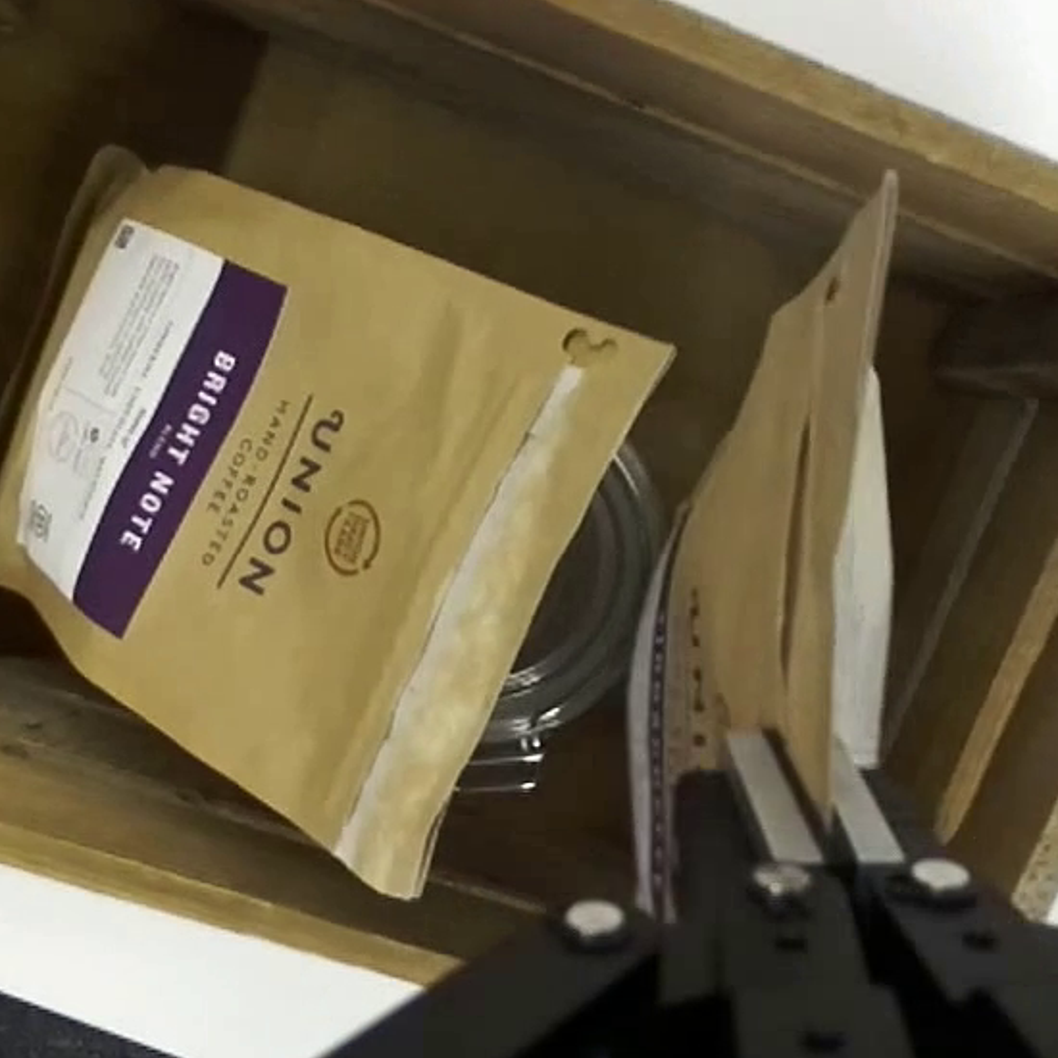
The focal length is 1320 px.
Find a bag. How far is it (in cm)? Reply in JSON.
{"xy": [320, 424], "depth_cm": 30.7}
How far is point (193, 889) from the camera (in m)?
0.295
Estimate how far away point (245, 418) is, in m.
0.318
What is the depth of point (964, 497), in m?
0.415
